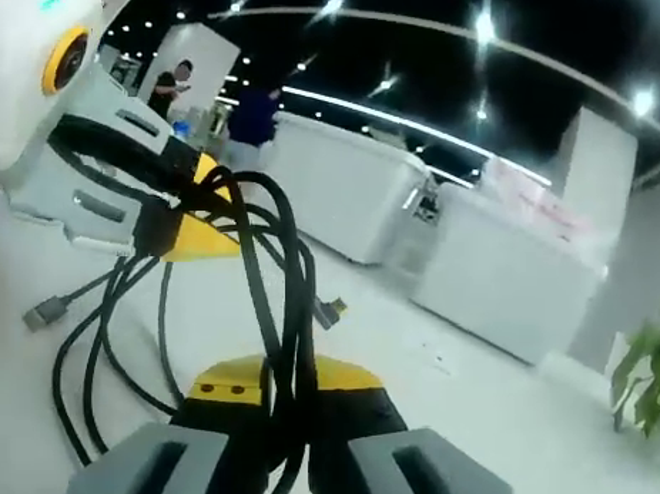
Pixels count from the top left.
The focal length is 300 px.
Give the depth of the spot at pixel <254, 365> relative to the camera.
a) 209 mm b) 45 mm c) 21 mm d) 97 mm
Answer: d) 97 mm
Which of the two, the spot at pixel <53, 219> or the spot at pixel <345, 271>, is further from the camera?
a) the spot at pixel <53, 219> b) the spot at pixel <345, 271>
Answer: b) the spot at pixel <345, 271>
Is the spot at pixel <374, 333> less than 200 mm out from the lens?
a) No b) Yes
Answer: a) No
